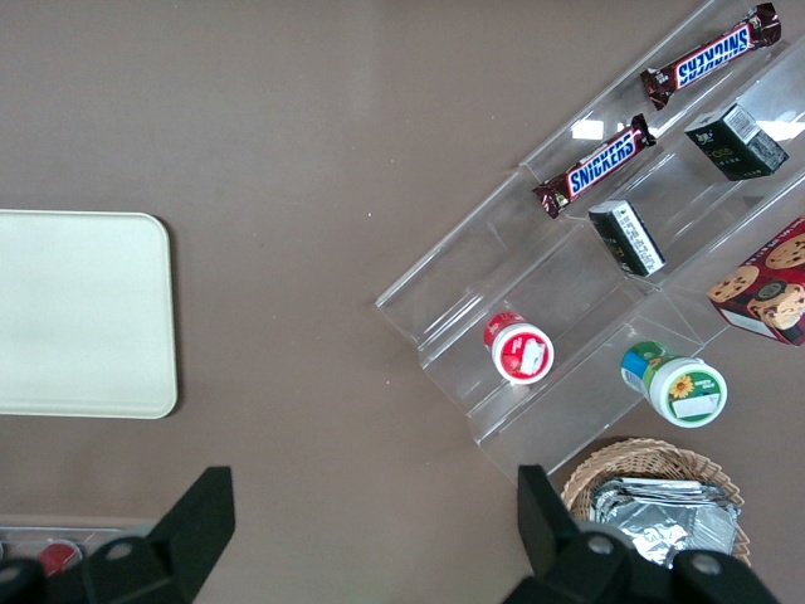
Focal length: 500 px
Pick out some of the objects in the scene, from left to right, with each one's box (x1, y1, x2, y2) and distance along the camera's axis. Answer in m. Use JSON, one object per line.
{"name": "clear plastic organizer", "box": [376, 0, 805, 478], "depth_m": 0.597}
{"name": "white red bottle", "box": [484, 311, 555, 384], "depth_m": 0.408}
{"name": "chocolate bar", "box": [533, 115, 657, 218], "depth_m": 0.517}
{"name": "wicker basket", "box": [561, 439, 750, 566], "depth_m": 0.619}
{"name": "small black box", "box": [589, 200, 665, 277], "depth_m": 0.436}
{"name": "white green bottle", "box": [621, 341, 727, 428], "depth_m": 0.373}

